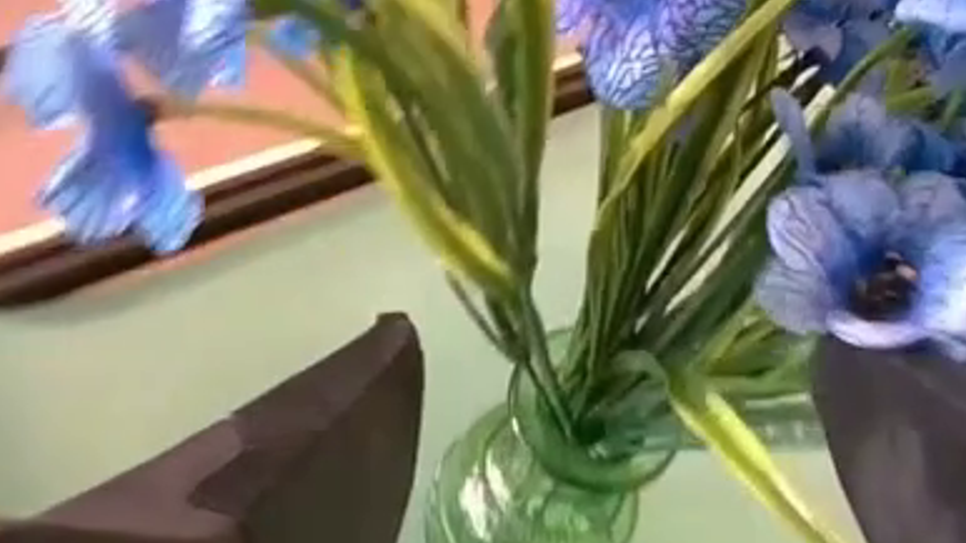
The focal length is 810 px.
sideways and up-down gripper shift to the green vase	17mm to the left; 120mm down
